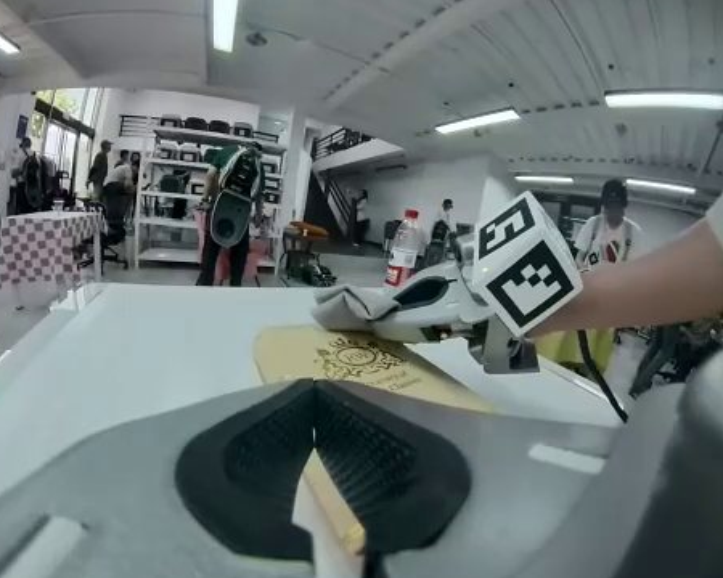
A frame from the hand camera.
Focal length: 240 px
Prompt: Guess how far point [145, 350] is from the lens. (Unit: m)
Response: Approximately 0.227 m.

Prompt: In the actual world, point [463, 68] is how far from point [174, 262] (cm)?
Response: Approximately 474.2 cm.

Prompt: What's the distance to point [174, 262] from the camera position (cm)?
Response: Approximately 297.9 cm.

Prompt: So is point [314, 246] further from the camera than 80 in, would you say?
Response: Yes.

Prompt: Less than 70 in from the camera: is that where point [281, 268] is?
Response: No.

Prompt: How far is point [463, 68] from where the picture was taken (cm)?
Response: Approximately 214.4 cm.

